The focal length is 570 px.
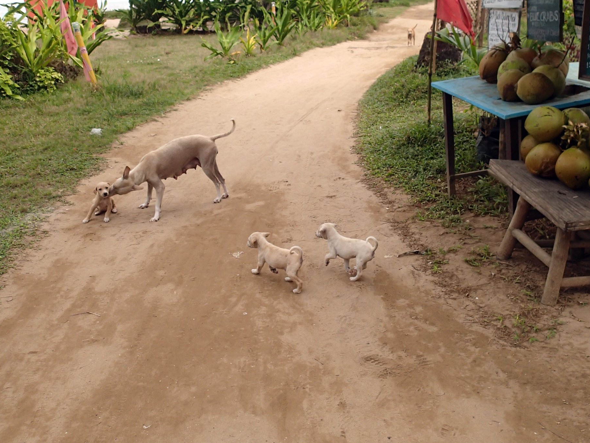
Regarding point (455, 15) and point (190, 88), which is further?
point (190, 88)

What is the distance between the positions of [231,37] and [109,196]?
9517 mm

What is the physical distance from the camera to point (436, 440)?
2.77 metres

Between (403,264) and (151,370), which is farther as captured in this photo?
(403,264)

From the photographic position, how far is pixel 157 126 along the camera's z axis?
9079mm

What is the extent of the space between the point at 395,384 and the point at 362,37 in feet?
55.2

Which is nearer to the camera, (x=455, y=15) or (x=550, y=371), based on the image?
(x=550, y=371)

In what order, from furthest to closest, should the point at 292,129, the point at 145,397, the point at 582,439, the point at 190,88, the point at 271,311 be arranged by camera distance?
the point at 190,88 → the point at 292,129 → the point at 271,311 → the point at 145,397 → the point at 582,439

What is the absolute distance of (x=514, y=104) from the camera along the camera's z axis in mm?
4384

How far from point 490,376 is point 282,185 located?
12.2ft

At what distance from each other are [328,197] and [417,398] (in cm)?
316

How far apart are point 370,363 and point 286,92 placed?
848 cm

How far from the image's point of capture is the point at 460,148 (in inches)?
261

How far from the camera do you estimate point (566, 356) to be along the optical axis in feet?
10.6

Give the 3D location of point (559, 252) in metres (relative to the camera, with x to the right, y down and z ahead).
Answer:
(1.70, 0.20, 3.55)

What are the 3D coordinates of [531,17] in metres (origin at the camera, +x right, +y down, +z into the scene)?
(2.15, -1.86, 5.07)

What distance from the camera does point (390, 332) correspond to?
3.64 m

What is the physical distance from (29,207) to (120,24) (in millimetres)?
18374

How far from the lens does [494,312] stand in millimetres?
3717

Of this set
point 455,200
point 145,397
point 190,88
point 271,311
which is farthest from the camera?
point 190,88

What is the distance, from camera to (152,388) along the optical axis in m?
3.34

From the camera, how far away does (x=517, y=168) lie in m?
4.12

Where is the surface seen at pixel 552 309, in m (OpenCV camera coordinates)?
(1.68, 0.58, 3.64)
